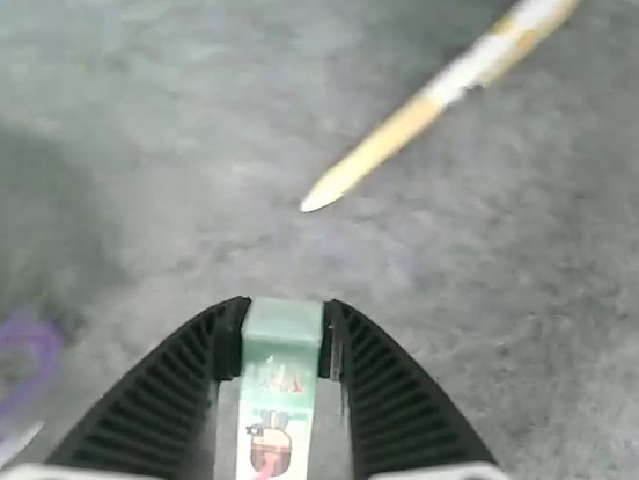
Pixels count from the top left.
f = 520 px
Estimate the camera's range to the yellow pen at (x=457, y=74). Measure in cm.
20.2 centimeters.
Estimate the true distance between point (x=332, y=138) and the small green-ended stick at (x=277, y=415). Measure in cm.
12.6 centimeters.
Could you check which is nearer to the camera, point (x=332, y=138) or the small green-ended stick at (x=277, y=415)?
The small green-ended stick at (x=277, y=415).
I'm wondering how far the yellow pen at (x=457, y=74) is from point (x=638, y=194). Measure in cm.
9.5 centimeters.
